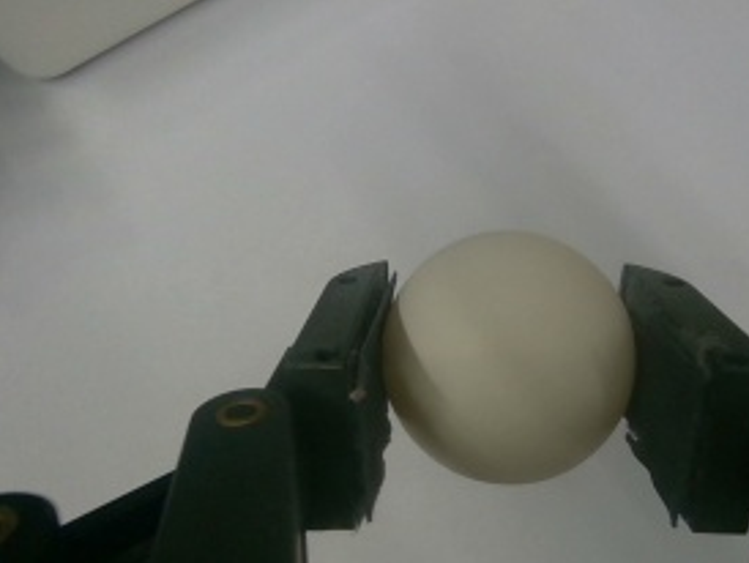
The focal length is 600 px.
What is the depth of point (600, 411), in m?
0.086
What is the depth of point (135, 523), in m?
0.065
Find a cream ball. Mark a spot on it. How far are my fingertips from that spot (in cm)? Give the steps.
Where the fingertips would meet: at (491, 315), depth ~ 11.2 cm
Cream ball: at (504, 370), depth ~ 8.4 cm
Ahead = object depth - fingertip depth = 8.4 - 11.2 = -2.8 cm
Right of the fingertips ~ 0.0 cm
Down from the fingertips ~ 0.6 cm
Distance = sqrt(ahead**2 + right**2 + down**2) = sqrt((-2.8)**2 + 0.0**2 + 0.6**2) = 2.9 cm
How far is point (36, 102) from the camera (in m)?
0.304
